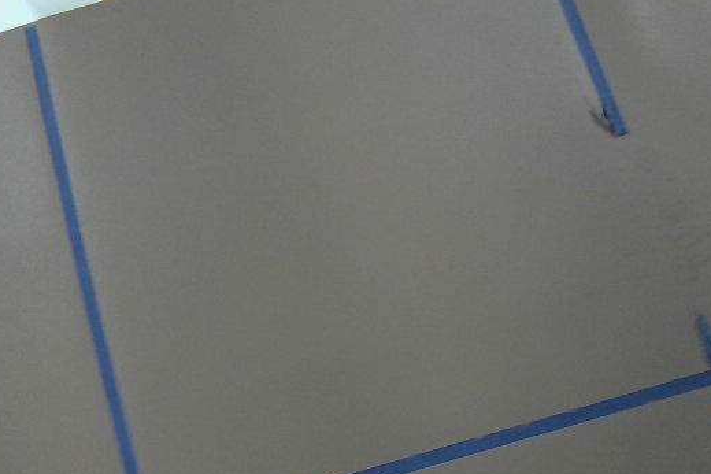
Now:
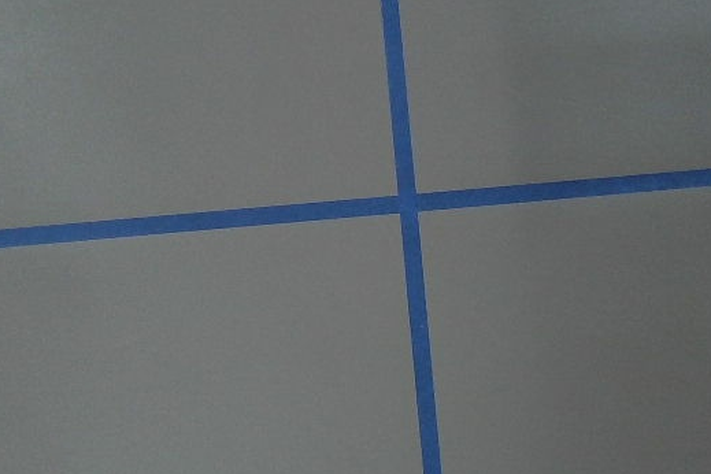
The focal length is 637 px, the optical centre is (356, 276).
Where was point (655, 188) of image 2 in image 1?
[467, 451]
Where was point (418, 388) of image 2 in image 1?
out of view
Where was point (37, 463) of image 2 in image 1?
out of view
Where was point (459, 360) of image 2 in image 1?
out of view
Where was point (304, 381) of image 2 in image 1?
out of view
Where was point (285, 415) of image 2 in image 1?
out of view
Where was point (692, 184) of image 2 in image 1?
[498, 443]
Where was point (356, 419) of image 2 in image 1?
out of view
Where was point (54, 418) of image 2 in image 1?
out of view
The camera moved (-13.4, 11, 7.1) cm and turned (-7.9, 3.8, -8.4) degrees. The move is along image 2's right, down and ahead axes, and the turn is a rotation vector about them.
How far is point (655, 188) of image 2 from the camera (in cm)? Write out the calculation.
Match in image 1: (467, 451)
Lens distortion: small
Corrected for the turn = (467, 451) rotated by (7.9, -3.8, 8.4) degrees = (402, 369)
Disparity in x = 402 - 655 = -253 px
Pixels from centre = 402 - 356 = 46 px
Depth = (focal length × move right - pixels from centre × move ahead) / disparity = (637 × (-13.4) - 46 × 7.1) / (-253) = (-8535.8 - 326.6) / (-253) = -8862.4 / (-253) = 35.0 cm
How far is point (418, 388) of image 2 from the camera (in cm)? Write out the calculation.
Match in image 1: out of view, so can't triangulate
Depth ≈ 34.8 cm
